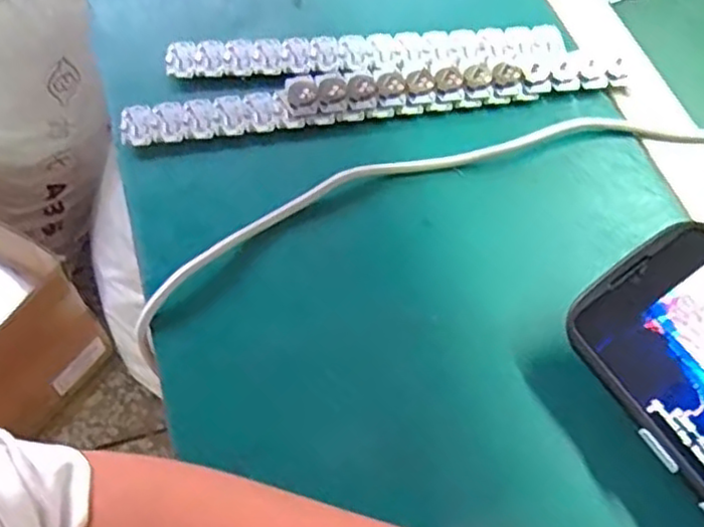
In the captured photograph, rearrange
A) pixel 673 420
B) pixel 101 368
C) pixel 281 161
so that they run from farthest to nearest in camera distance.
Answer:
1. pixel 101 368
2. pixel 281 161
3. pixel 673 420

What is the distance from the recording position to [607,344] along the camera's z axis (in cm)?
32.5

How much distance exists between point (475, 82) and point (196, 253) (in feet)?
0.66

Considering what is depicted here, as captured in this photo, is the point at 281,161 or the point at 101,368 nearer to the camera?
the point at 281,161

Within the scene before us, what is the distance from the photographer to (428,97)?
1.405 ft

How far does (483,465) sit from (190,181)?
22.3 centimetres

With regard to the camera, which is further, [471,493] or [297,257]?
[297,257]

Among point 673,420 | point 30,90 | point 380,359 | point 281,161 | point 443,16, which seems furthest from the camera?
point 30,90

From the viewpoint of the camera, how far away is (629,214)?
1.262 feet

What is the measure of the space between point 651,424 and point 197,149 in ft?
0.93

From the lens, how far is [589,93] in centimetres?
43.7

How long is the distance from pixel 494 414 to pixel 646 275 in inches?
3.85

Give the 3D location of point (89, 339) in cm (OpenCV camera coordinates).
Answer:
(-37.9, 11.0, 100.4)

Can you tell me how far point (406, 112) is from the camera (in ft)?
1.40

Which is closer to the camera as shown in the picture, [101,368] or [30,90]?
[30,90]

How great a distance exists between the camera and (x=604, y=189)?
0.40m

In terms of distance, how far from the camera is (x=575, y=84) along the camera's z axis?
0.44 meters

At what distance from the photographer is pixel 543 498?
319 mm

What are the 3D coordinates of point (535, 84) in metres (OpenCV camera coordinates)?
(0.114, -0.111, 0.433)

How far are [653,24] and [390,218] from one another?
254 millimetres

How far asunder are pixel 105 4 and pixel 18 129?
1.673 ft

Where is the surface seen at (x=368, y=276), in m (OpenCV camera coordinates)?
(0.009, 0.007, 0.381)

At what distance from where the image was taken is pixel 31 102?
0.89 metres
